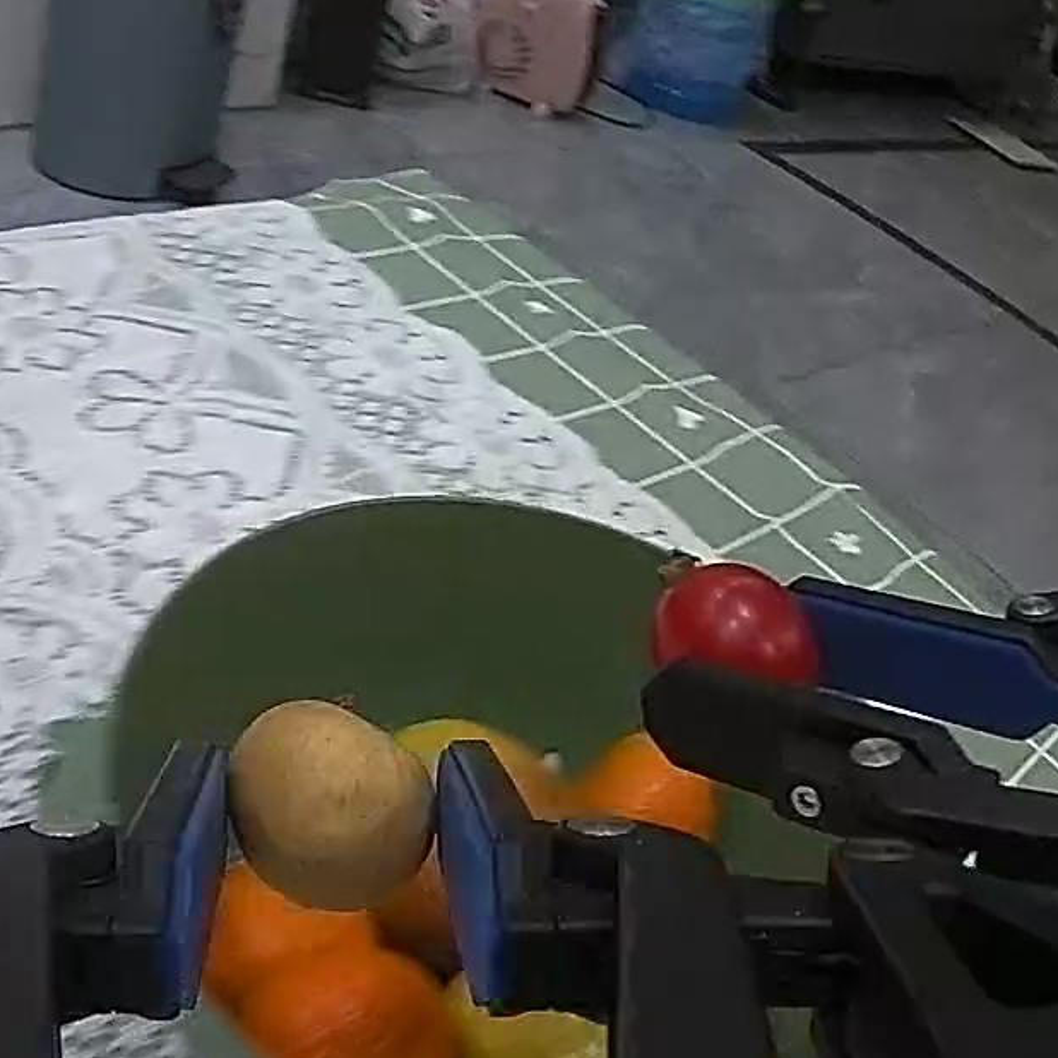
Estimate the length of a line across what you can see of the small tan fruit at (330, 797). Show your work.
True span ≈ 2.4 cm
Opposite edges: (330, 704), (330, 909)
Span in the image = 909 - 704 = 205 px
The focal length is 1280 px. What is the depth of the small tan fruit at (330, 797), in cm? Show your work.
Depth = focal length * true span / span in the image = 1280 * 2.4 / 205 = 15.0 cm
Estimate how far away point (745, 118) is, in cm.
245.7
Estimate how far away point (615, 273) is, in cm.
170.5
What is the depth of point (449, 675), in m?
0.358
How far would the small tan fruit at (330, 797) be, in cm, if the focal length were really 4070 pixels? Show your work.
Depth = focal length * true span / span in the image = 4070 * 2.4 / 205 = 47.6 cm
